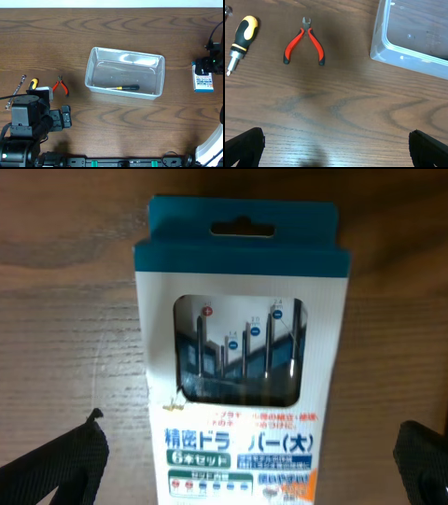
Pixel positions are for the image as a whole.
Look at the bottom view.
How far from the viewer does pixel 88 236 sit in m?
0.13

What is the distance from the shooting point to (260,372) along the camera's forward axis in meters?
0.12

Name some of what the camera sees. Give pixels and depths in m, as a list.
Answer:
- blue-and-white box [243,356]: 0.123 m

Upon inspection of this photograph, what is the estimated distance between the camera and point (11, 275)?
13.6 centimetres

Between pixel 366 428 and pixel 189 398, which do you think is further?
pixel 366 428

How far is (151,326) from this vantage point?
0.12 meters

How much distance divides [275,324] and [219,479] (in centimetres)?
7.6

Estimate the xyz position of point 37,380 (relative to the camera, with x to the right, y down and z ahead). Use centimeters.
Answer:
(-9.0, 2.1, 15.3)

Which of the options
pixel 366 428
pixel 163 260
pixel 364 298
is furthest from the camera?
pixel 366 428

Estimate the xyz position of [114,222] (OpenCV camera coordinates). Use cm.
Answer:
(-4.4, -4.6, 12.6)

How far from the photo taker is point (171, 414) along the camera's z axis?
0.422 feet

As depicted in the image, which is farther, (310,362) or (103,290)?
(103,290)

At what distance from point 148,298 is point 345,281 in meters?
0.07

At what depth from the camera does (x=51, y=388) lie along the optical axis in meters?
0.15

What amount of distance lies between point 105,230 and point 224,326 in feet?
0.21

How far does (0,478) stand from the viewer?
66 millimetres

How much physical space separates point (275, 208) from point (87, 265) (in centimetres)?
8.2

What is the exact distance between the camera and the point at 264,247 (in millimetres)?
105
